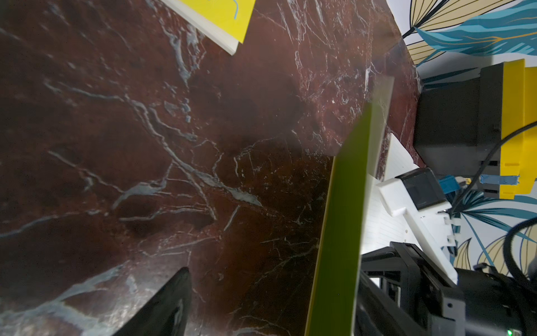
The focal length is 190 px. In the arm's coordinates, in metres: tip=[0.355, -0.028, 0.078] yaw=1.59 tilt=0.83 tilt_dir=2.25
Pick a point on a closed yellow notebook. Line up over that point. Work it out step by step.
Closed yellow notebook: at (221, 20)
Going straight down, the gripper lands at: (215, 239)
Offset right in the image ≈ -0.003 m
Offset up in the image ≈ 0.142 m
Image right, in the arm's axes = (cos(yaw), sin(yaw)) = (cos(1.59), sin(1.59)) = (-0.019, 1.000)
Image up, in the arm's axes = (-sin(yaw), cos(yaw)) = (-1.000, -0.019)
Move = offset right · image right + offset up · image up = -0.003 · (-0.019, 1.000) + 0.142 · (-1.000, -0.019) = (-0.142, -0.006) m
New position = tip + move = (0.355, -0.028) + (-0.142, -0.006) = (0.213, -0.034) m
Length of the move = √((-0.142)² + (-0.006)²) = 0.142 m
Lined up to begin with (within 0.02 m)? 0.142 ≥ 0.02, so no
